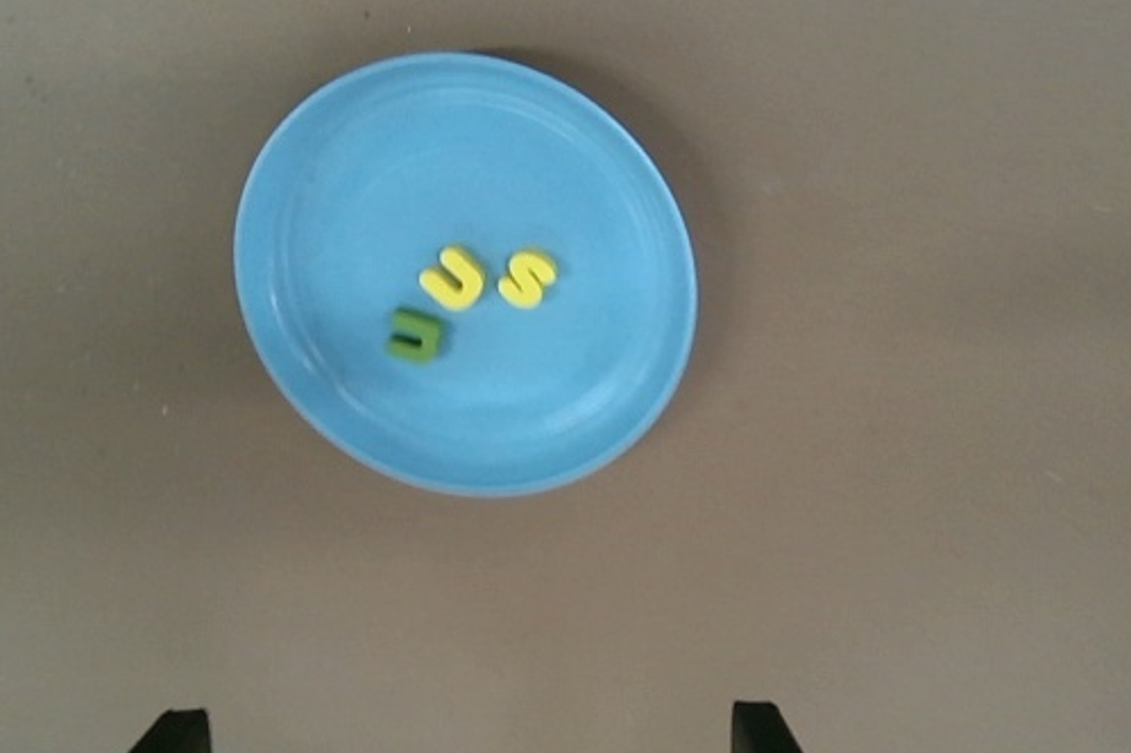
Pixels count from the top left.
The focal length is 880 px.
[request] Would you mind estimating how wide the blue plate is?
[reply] Something like 19.5 centimeters.
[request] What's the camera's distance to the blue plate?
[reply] That's 36.4 centimeters.
